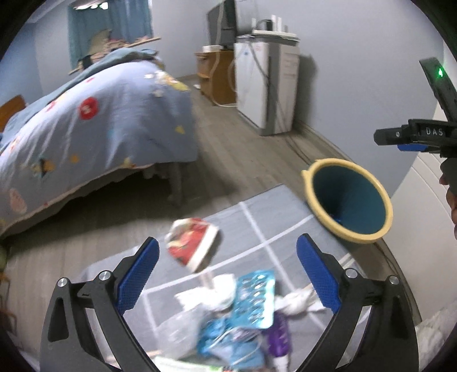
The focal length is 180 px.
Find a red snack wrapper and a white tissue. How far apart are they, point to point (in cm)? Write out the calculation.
Red snack wrapper: pixel (191, 246), depth ≈ 29.9 cm
White tissue: pixel (211, 298), depth ≈ 24.2 cm
Offset across the image ≈ 8.1 cm
Depth offset = 29.9 - 24.2 = 5.7 cm
Straight-line distance = √(offset across the image² + depth offset²) = √(8.1² + 5.7²) = 9.9 cm
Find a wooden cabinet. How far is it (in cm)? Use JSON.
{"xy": [217, 74], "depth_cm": 122.2}
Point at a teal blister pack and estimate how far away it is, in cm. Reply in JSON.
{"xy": [253, 298], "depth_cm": 22.2}
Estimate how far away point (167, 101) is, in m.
0.476
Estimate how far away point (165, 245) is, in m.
0.323
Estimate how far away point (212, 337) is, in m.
0.186
